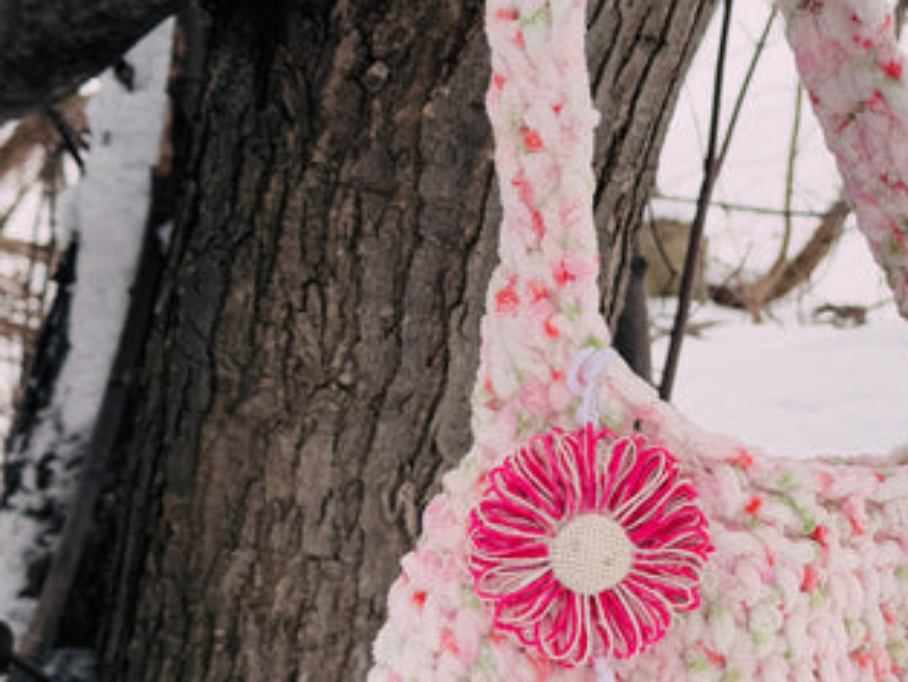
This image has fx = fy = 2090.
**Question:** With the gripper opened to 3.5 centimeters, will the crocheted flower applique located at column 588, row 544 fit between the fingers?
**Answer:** no

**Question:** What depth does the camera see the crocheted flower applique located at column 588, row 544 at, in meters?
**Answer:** about 0.653 meters

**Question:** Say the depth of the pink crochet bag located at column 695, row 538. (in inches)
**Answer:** about 26.3 inches

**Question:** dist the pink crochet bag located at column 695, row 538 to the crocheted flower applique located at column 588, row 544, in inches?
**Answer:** about 1.4 inches

